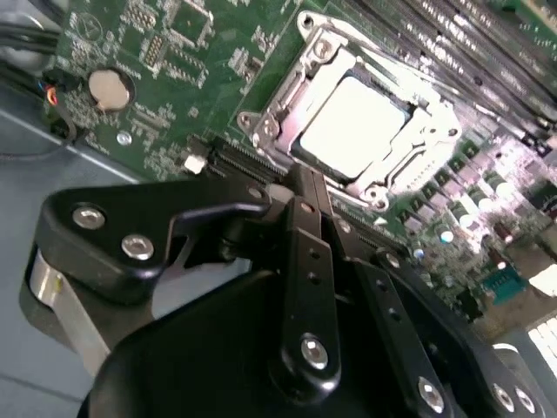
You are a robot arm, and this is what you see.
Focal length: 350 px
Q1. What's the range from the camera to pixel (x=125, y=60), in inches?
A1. 6.7 in

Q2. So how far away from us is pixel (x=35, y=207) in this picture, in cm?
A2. 15.3 cm

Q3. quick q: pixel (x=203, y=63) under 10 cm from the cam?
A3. no

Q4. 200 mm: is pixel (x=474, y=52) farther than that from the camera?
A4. no

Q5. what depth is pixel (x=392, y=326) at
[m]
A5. 0.078 m

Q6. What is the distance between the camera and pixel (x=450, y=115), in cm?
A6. 17.6 cm

